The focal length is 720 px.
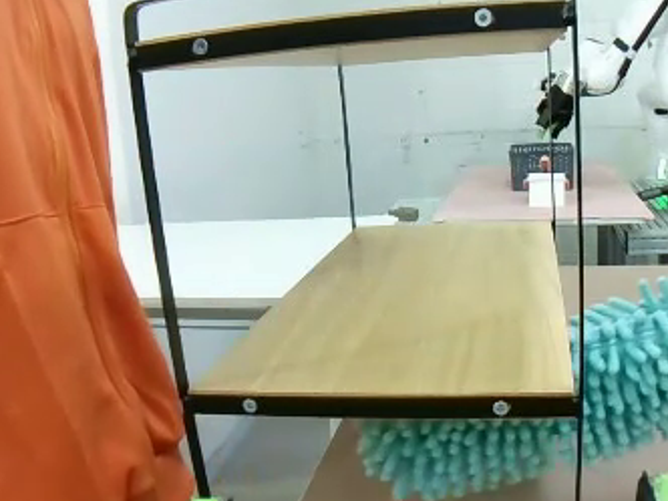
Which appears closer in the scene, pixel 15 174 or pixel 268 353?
pixel 268 353

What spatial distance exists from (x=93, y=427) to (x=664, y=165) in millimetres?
2387

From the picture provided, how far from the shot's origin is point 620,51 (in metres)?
1.84

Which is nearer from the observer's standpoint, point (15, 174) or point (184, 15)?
point (15, 174)

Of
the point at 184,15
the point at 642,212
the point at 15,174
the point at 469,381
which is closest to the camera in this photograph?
the point at 469,381

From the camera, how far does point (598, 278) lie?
100.7cm

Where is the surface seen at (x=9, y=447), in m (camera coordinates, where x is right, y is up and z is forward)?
(-0.262, -0.152, 0.527)

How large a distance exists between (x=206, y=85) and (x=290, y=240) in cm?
120.8

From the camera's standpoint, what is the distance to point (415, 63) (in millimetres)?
3502

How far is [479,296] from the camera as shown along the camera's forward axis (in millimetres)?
475

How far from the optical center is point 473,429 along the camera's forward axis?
0.41 meters

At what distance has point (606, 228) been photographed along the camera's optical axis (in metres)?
1.91

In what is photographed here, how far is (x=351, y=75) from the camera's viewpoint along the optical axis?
3566mm

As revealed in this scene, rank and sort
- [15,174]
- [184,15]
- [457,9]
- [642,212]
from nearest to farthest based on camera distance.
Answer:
[457,9] < [15,174] < [642,212] < [184,15]

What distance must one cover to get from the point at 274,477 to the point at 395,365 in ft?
5.17

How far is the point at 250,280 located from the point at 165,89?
4.110 feet

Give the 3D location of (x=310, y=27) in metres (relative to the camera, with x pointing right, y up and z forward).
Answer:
(-0.011, 0.101, 0.317)

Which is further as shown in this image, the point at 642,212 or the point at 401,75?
the point at 401,75

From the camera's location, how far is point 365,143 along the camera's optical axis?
11.919ft

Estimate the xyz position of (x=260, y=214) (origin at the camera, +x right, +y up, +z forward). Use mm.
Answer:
(-305, 152, 2986)

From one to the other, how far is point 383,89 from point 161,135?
1637 mm

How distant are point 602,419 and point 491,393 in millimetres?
111

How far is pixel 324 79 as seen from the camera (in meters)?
3.56
